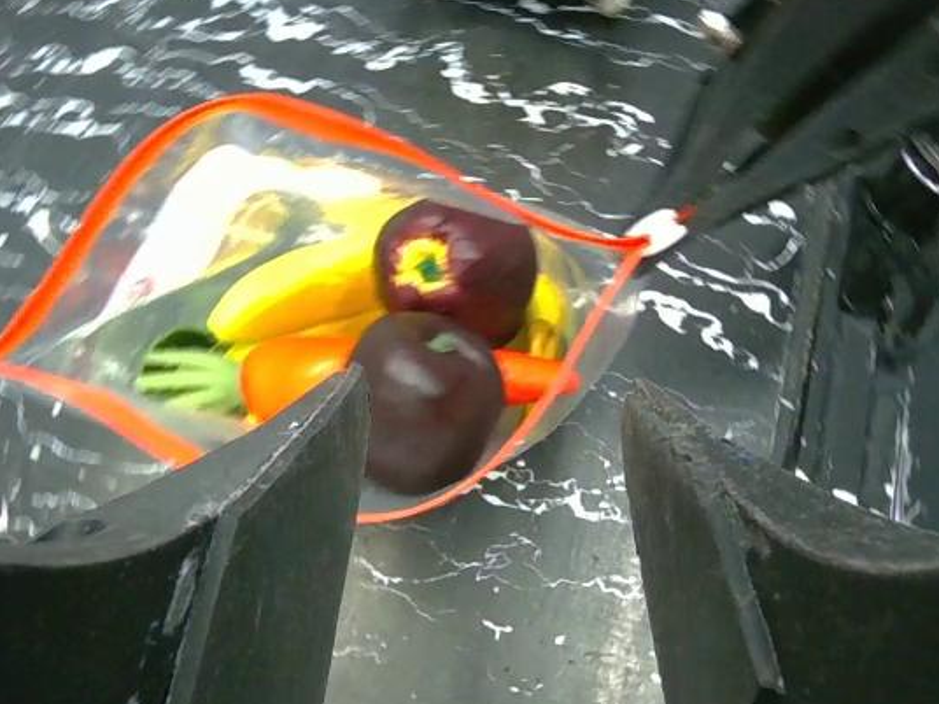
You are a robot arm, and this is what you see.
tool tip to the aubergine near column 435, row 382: 0.100 metres
